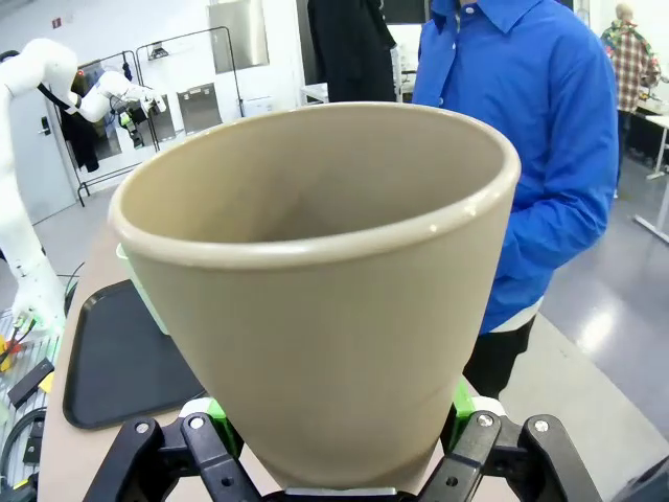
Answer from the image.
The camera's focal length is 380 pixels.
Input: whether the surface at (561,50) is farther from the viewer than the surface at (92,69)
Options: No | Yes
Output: No
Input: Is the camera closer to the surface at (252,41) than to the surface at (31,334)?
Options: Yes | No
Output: No
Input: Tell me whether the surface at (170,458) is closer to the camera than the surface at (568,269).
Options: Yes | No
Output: Yes
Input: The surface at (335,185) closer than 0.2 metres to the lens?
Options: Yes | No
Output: Yes
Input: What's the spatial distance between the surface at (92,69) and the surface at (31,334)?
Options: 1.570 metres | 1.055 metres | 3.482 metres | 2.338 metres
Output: 3.482 metres
